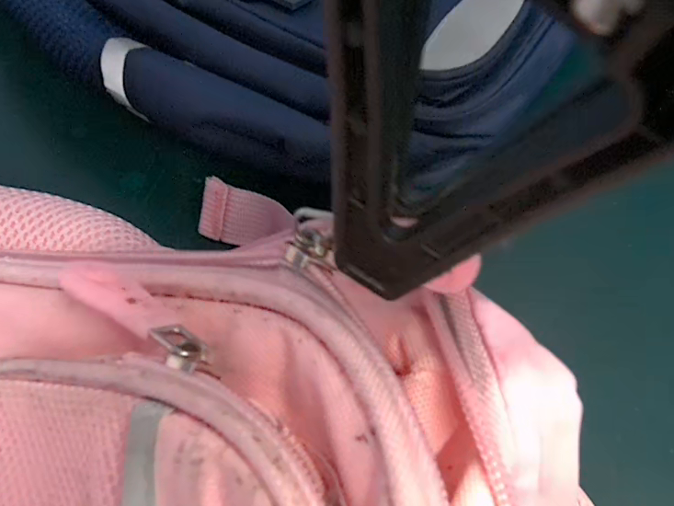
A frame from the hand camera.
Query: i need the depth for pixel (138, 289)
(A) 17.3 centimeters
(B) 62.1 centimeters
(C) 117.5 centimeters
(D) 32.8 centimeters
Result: A
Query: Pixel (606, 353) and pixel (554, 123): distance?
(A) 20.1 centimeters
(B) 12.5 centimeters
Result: A
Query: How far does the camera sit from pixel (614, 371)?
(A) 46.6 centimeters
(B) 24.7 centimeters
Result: B
